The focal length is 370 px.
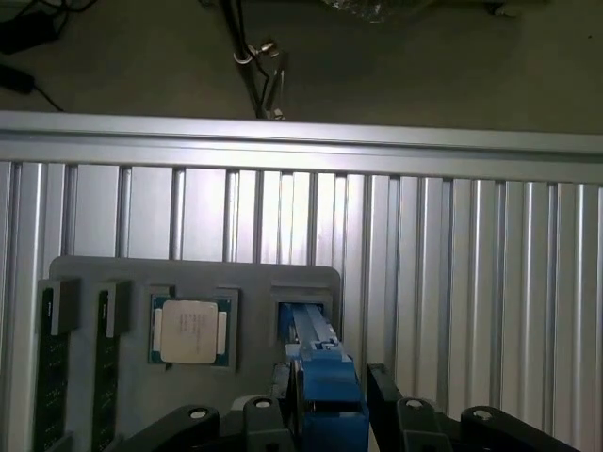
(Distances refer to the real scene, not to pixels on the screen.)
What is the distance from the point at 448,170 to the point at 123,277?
24.6 centimetres

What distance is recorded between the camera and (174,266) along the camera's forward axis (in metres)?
0.261

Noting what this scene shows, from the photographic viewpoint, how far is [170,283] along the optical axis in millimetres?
259

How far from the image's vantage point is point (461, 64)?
1.126 m

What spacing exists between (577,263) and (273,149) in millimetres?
243

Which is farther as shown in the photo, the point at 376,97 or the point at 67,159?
the point at 376,97

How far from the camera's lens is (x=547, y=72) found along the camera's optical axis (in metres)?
1.139

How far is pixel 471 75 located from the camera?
1.126 metres

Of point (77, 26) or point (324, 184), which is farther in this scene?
point (77, 26)

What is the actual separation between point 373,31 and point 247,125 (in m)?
1.031

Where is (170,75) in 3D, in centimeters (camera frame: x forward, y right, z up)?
(109.5, -38.9, 46.0)

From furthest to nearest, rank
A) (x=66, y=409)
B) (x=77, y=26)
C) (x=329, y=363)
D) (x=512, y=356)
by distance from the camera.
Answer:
1. (x=77, y=26)
2. (x=512, y=356)
3. (x=66, y=409)
4. (x=329, y=363)

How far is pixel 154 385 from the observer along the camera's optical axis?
0.839 ft

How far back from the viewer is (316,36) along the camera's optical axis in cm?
111.0

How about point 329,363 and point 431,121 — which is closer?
point 329,363

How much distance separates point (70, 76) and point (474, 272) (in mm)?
1245

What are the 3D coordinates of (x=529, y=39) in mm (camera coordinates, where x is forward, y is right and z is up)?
(1143, 714, 597)

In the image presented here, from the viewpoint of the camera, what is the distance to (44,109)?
3.545 ft

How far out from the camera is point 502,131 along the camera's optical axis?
0.276 m

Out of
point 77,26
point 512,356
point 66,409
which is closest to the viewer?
point 66,409

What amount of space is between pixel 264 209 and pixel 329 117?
893 mm

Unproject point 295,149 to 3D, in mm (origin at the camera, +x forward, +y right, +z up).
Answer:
(273, -4, 60)

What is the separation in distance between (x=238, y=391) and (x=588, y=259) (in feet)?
0.905
